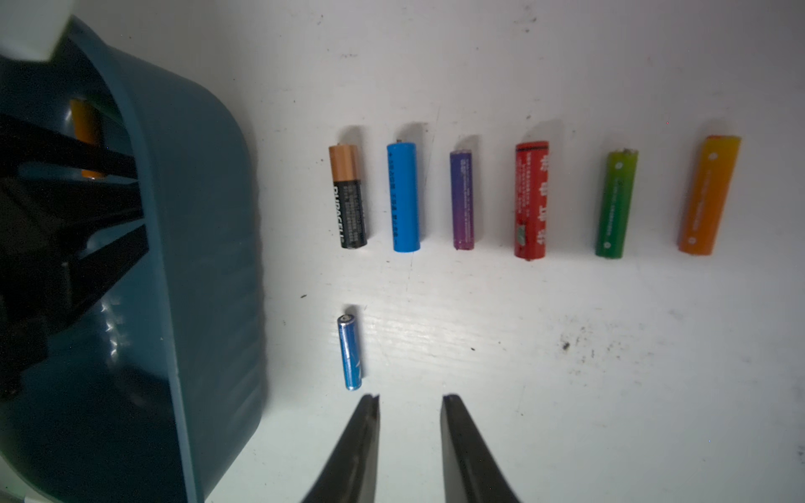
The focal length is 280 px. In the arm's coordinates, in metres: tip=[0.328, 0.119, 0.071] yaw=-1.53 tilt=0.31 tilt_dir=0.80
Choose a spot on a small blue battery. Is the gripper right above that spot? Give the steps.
Small blue battery: at (349, 352)
Where the gripper would land: (429, 319)
Offset right in the image ≈ -0.046 m
Offset up in the image ≈ -0.022 m
Image right, in the arm's axes = (cos(yaw), sin(yaw)) = (cos(-1.53), sin(-1.53)) = (0.041, -0.999)
Image up, in the arm's axes = (-sin(yaw), cos(yaw)) = (0.999, 0.041)
Move = offset right × image right + offset up × image up = -0.046 × (0.041, -0.999) + (-0.022) × (0.999, 0.041) = (-0.024, 0.045) m
Goal = tip + move = (0.328, 0.119) + (-0.024, 0.045) = (0.304, 0.164) m
Length of the move = √((-0.024)² + 0.045²) = 0.051 m
Lined up (within 0.02 m)? 0.051 ≥ 0.02, so no
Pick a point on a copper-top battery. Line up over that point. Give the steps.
Copper-top battery: at (347, 196)
Where the gripper would land: (429, 319)
Offset right in the image ≈ -0.040 m
Offset up in the image ≈ 0.063 m
Image right, in the arm's axes = (cos(yaw), sin(yaw)) = (cos(-1.53), sin(-1.53)) = (0.041, -0.999)
Image up, in the arm's axes = (-sin(yaw), cos(yaw)) = (0.999, 0.041)
Move = offset right × image right + offset up × image up = -0.040 × (0.041, -0.999) + 0.063 × (0.999, 0.041) = (0.061, 0.043) m
Goal = tip + move = (0.328, 0.119) + (0.061, 0.043) = (0.389, 0.162) m
Length of the move = √(0.061² + 0.043²) = 0.075 m
Lined up already (within 0.02 m)? 0.075 ≥ 0.02, so no
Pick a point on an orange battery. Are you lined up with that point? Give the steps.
Orange battery: at (707, 196)
Where the gripper would land: (429, 319)
Offset right in the image ≈ 0.110 m
Offset up in the image ≈ 0.065 m
Image right, in the arm's axes = (cos(yaw), sin(yaw)) = (cos(-1.53), sin(-1.53)) = (0.041, -0.999)
Image up, in the arm's axes = (-sin(yaw), cos(yaw)) = (0.999, 0.041)
Move = offset right × image right + offset up × image up = 0.110 × (0.041, -0.999) + 0.065 × (0.999, 0.041) = (0.069, -0.107) m
Goal = tip + move = (0.328, 0.119) + (0.069, -0.107) = (0.397, 0.012) m
Length of the move = √(0.069² + (-0.107)²) = 0.127 m
Lined up (within 0.02 m)? 0.127 ≥ 0.02, so no
